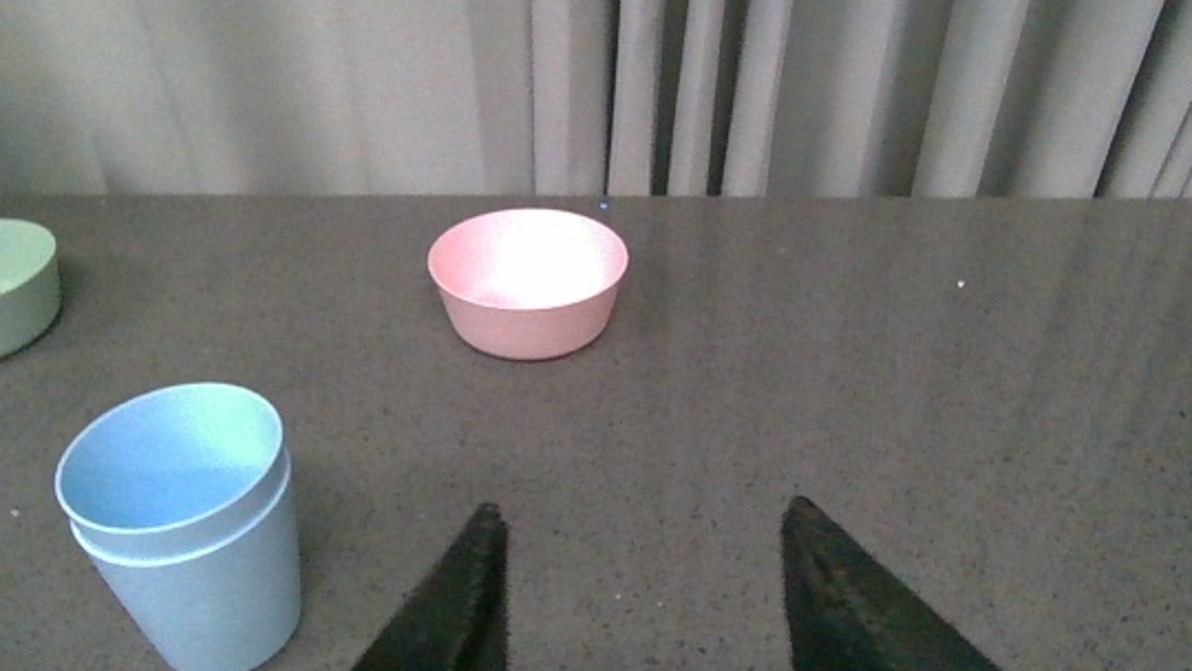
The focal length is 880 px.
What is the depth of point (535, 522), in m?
0.411
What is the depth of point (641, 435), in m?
0.464
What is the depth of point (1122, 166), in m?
0.687
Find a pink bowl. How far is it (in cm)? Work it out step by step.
Position in the image: (528, 277)
Opposite edges: (438, 284), (616, 284)
Span in the image = 616 - 438 = 178 px
Actual span ≈ 11.1 cm
Distance from the camera = focal length · actual span / span in the image = 880 · 11.1 / 178 = 54.9 cm
